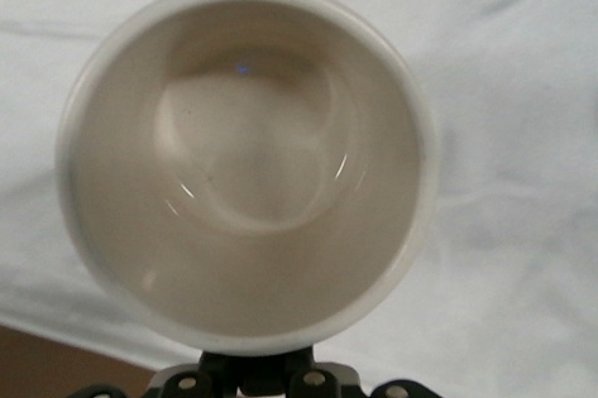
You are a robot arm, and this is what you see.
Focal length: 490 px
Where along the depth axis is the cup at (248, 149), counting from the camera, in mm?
Depth: 201 mm.

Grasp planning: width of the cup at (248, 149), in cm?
Around 10.8 cm across.

